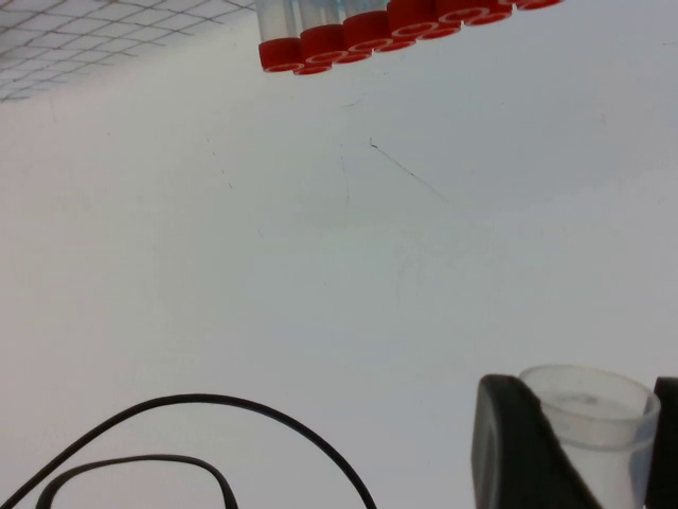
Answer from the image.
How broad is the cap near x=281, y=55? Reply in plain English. The width across the cap near x=281, y=55 works out to 2.8 centimeters.
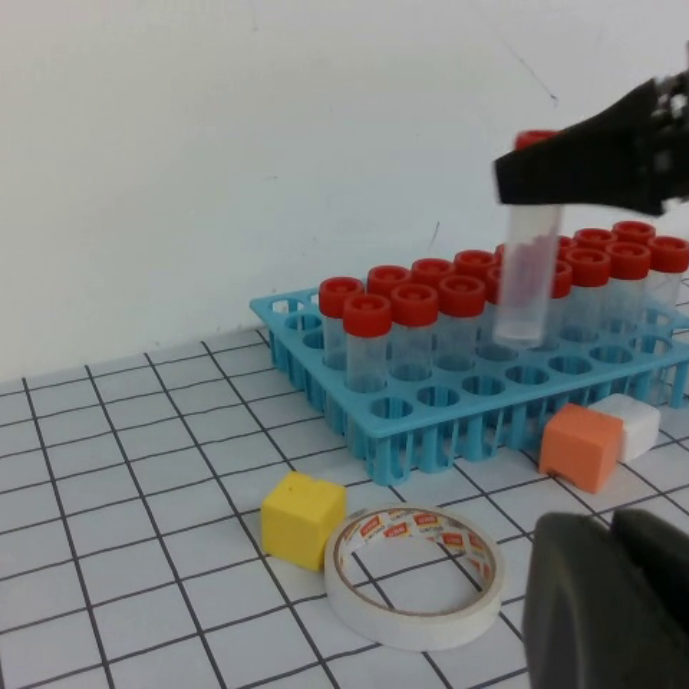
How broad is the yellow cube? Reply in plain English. The width across the yellow cube works out to 3.9 centimeters.
